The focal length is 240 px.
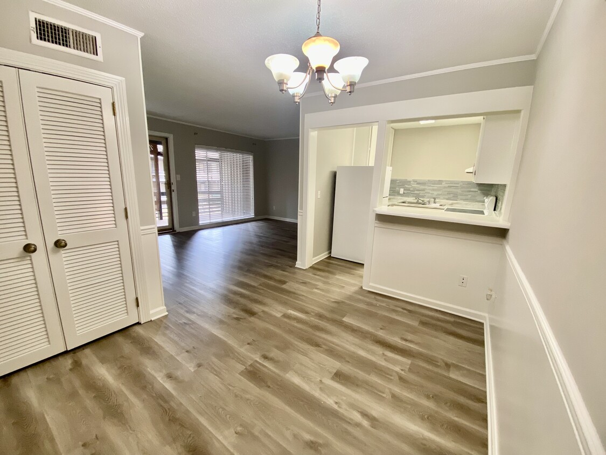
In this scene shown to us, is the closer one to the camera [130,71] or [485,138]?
[130,71]

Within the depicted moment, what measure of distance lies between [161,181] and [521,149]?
20.3 ft

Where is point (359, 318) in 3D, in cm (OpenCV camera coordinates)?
(56, 91, 240)

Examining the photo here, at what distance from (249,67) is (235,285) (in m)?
2.46

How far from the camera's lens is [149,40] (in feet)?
6.53

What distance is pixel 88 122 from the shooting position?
5.70ft

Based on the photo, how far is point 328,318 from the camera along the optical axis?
239 centimetres

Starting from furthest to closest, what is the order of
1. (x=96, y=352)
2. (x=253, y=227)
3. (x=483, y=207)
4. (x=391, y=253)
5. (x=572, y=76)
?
(x=253, y=227) → (x=483, y=207) → (x=391, y=253) → (x=96, y=352) → (x=572, y=76)

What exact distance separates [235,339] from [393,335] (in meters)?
1.40

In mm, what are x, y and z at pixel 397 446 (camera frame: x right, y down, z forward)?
(502, 1156, 1264)

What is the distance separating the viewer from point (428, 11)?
1536 millimetres

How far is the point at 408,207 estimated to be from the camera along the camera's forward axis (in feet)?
10.1

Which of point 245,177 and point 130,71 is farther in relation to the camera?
point 245,177

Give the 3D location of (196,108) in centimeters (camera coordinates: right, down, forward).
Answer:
(-183, -205, 411)

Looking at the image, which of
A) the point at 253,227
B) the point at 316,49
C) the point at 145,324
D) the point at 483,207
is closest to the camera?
the point at 316,49

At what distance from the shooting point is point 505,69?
206cm

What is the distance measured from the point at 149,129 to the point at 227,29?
4.14 metres

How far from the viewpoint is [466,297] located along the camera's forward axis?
2.44m

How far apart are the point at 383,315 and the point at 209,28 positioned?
2920 millimetres

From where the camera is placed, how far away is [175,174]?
5547mm

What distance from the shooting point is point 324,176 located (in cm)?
382

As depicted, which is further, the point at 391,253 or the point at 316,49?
the point at 391,253

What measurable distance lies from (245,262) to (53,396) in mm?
2518
